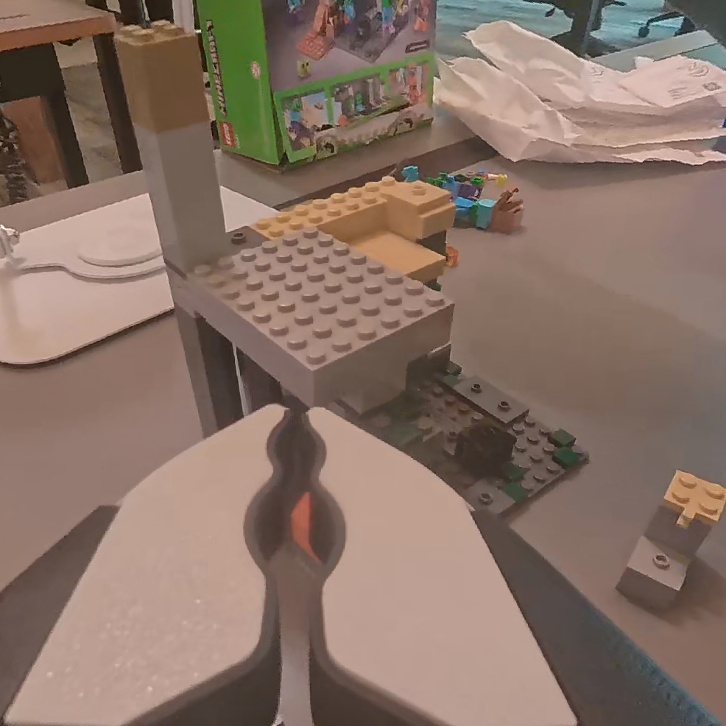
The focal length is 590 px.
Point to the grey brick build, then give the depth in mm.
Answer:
(323,315), 163 mm

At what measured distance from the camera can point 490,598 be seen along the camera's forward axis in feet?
0.26

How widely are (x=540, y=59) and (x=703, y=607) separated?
50.8cm

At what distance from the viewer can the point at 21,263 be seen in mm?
376

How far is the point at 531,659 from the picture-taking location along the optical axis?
6.9 cm

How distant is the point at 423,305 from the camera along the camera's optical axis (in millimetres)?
167

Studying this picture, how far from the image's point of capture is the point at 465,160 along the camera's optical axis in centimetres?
55.7

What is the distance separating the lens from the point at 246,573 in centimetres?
7.8

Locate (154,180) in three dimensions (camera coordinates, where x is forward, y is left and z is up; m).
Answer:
(0.172, 0.059, 0.049)

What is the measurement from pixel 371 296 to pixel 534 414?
140mm

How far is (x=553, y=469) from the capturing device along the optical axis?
0.24 meters

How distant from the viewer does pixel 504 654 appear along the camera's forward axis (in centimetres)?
6.9

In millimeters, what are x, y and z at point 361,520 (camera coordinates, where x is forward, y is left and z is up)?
(91, 1, -25)
